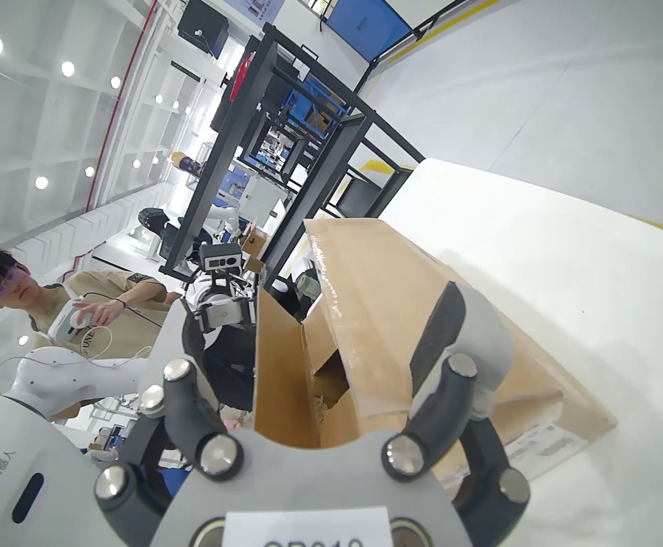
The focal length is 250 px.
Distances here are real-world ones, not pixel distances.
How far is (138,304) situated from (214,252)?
2.420ft

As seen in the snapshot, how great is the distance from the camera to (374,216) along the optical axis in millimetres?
1189

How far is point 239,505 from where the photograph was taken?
0.162 ft

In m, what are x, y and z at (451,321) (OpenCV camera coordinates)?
(0.043, 0.016, 0.083)

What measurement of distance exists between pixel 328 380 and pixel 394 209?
0.496 metres

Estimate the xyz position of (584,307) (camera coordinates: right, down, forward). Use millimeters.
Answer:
(284, 36, 252)

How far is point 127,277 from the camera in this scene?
0.962m

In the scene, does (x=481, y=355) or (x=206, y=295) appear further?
(x=206, y=295)

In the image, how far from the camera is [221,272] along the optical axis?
0.443 m

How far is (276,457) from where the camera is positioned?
58 mm

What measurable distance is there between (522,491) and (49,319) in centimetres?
122.1

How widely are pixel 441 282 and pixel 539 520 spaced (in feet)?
0.719

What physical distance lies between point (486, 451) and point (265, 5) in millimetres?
4517

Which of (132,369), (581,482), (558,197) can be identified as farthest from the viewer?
(132,369)

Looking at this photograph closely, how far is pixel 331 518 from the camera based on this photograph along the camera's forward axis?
4.8 cm

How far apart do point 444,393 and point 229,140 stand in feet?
2.771

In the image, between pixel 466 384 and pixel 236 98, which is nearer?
pixel 466 384

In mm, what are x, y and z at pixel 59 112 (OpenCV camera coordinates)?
(-3369, -2090, 2847)

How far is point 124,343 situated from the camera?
83.4 centimetres

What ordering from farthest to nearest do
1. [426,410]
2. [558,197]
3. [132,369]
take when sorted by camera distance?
[132,369], [558,197], [426,410]

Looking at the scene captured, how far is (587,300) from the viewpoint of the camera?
0.252 metres

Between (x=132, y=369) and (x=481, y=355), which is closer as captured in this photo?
(x=481, y=355)

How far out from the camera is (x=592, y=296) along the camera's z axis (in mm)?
248
